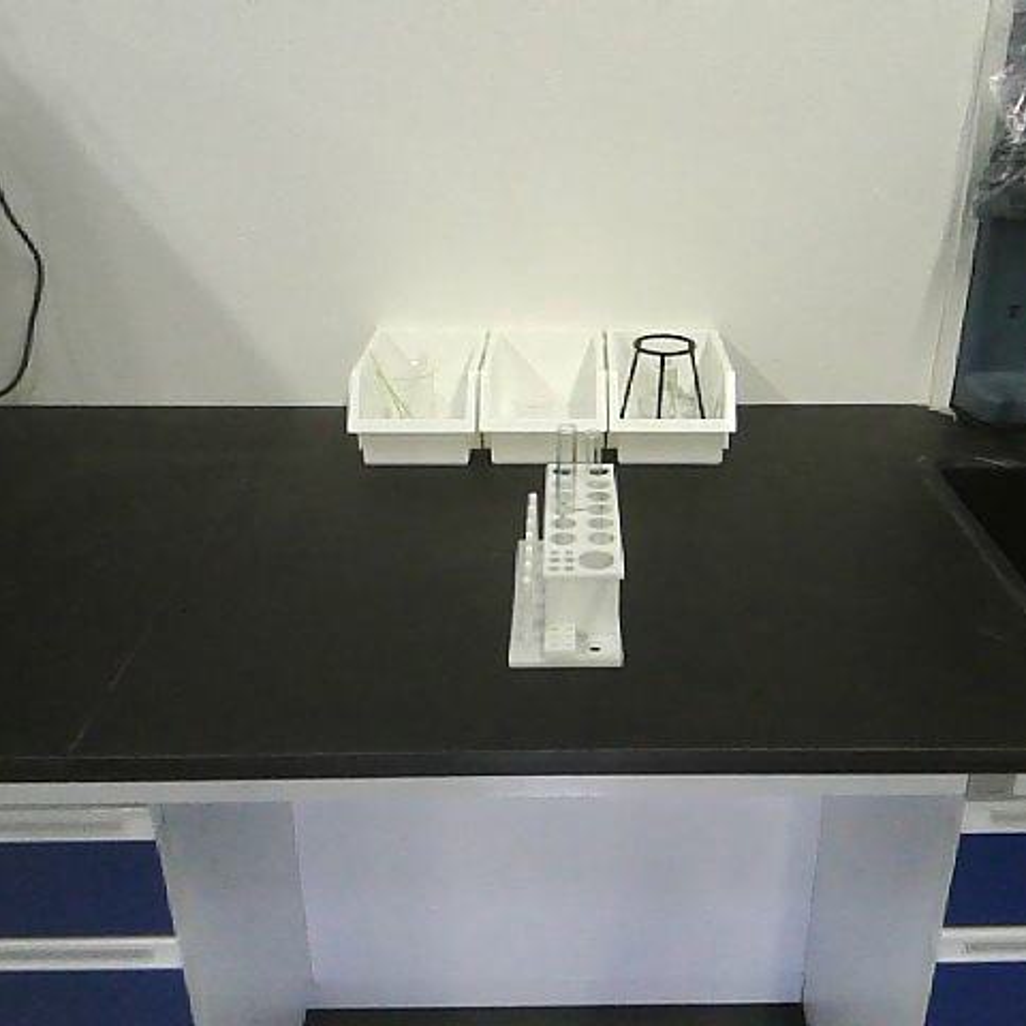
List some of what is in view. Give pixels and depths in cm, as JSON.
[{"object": "clear glass beaker", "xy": [407, 360], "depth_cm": 145.1}]
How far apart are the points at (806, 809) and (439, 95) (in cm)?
102.4
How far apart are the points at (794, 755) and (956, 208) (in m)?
0.87
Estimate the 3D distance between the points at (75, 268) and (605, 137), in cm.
74.0
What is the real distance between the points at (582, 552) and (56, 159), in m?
0.95
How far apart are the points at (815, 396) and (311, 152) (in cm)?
75.6
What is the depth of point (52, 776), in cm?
87.0
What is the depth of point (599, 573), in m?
0.93
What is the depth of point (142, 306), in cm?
145.9
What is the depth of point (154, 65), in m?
1.32
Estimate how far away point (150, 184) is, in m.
1.39
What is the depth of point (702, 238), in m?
1.40
